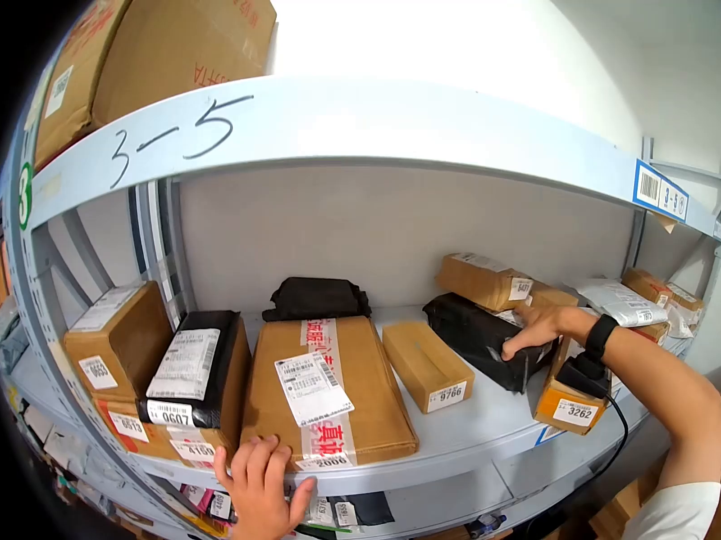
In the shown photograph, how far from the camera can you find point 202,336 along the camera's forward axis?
31.2 centimetres

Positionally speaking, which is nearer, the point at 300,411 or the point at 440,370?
the point at 300,411

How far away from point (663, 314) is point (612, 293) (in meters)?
0.143

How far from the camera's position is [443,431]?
29.9cm

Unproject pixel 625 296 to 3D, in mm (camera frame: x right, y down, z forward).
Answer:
(534, 49, 371)

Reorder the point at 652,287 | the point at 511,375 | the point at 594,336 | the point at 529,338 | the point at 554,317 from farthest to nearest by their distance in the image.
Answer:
1. the point at 652,287
2. the point at 511,375
3. the point at 529,338
4. the point at 554,317
5. the point at 594,336

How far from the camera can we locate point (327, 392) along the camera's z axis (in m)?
0.338

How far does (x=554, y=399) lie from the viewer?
0.259 metres

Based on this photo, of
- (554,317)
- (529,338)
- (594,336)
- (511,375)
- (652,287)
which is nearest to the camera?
(594,336)

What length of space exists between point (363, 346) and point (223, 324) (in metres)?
0.215

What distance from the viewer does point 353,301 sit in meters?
0.535

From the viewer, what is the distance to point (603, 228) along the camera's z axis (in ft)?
2.027

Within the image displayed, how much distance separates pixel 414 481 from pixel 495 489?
38.1 centimetres

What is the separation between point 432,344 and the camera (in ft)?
1.315

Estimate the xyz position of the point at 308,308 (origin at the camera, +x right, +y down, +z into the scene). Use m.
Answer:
(-0.097, 0.069, 0.505)

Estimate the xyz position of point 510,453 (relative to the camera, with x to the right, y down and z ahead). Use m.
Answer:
(0.197, 0.258, 0.281)

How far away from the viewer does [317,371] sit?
0.374 meters

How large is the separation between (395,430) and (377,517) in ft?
1.247

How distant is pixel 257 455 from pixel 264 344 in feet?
0.729

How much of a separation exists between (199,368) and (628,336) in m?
0.467

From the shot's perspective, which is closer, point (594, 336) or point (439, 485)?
point (594, 336)

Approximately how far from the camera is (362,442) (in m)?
0.259

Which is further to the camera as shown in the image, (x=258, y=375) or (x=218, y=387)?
(x=258, y=375)
